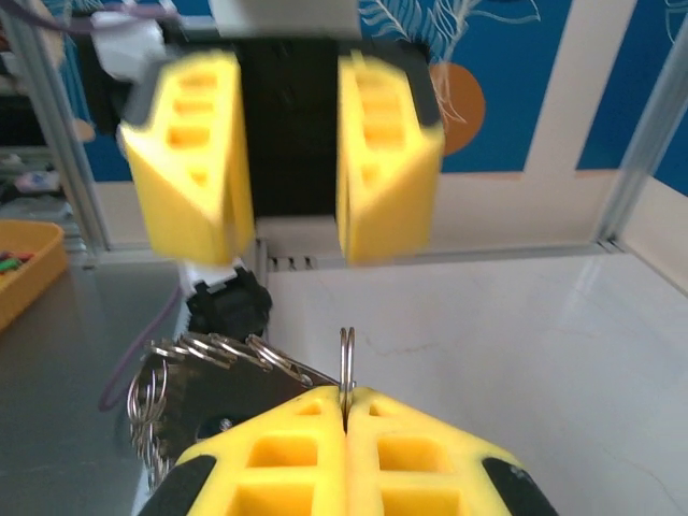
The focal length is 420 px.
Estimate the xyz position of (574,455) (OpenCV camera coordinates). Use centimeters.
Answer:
(26.0, 22.1, 46.7)

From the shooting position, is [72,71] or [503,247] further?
[503,247]

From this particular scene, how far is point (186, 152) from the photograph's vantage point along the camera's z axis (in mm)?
93

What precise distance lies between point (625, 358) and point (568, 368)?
0.094m

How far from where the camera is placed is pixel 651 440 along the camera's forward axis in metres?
0.487

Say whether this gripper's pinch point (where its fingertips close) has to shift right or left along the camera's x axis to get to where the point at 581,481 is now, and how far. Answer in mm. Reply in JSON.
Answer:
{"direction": "right", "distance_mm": 252}

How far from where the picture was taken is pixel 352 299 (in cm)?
67.2

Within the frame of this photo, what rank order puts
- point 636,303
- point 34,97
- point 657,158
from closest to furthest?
point 34,97 < point 636,303 < point 657,158

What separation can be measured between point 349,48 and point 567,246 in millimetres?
917

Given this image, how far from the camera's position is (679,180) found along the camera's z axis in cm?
75.8

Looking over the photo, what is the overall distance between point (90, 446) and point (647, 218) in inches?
39.15

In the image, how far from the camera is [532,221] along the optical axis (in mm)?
882

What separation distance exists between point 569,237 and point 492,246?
0.178 metres

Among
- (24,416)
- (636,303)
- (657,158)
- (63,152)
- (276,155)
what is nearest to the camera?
(276,155)

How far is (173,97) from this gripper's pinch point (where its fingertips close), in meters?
0.087

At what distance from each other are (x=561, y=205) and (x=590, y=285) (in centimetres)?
20.9

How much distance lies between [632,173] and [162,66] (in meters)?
0.952

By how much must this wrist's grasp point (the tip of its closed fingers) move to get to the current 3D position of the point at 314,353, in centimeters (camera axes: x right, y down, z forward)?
(-3.9, 9.6, 48.1)

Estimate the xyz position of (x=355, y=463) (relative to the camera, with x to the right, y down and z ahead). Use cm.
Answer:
(0.2, 3.1, 6.2)

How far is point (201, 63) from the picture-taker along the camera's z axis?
0.385 feet

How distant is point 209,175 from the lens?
0.292 feet

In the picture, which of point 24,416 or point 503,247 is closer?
point 24,416

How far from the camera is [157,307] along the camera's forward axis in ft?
2.076

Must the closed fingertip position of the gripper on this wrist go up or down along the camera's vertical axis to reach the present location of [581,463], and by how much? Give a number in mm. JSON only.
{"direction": "down", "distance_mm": 193}

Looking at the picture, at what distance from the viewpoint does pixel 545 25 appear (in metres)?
0.654

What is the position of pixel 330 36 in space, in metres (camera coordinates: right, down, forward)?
(-0.004, -0.072, 0.136)

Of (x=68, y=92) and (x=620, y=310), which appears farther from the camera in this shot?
(x=620, y=310)
